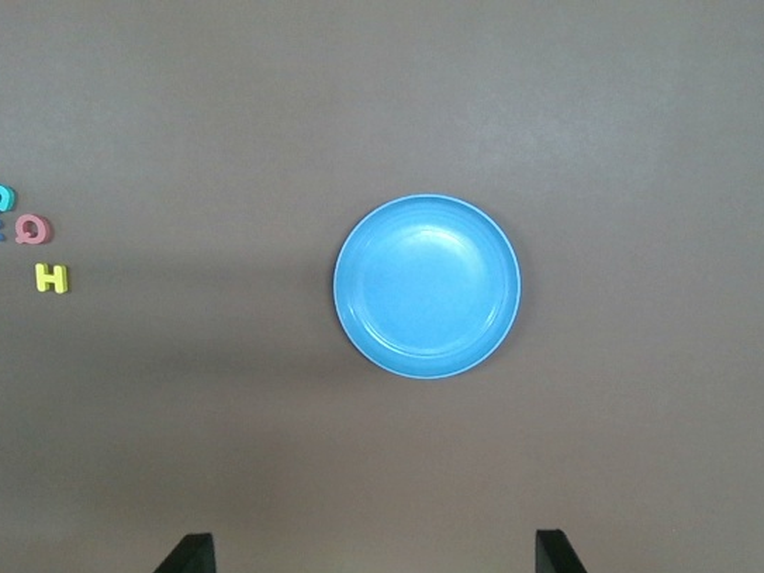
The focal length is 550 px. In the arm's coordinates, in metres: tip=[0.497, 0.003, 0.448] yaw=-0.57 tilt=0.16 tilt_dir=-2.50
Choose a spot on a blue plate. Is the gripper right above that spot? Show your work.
Blue plate: pixel (427, 271)
Where the gripper would land: (420, 289)
Error right in the image ~ 0.006 m
Error up in the image ~ 0.020 m
Image right, in the arm's axes = (cos(yaw), sin(yaw)) = (cos(-0.57), sin(-0.57)) = (0.842, -0.540)
Image up, in the arm's axes = (-sin(yaw), cos(yaw)) = (0.540, 0.842)
Move = error right * image right + error up * image up = 0.006 * (0.842, -0.540) + 0.020 * (0.540, 0.842) = (0.016, 0.014) m
Goal = tip + move = (0.497, 0.003) + (0.016, 0.014) = (0.513, 0.017) m
Distance to move = sqrt(0.016**2 + 0.014**2) = 0.021 m
Lined up (within 0.02 m)? 0.021 >= 0.02, so no
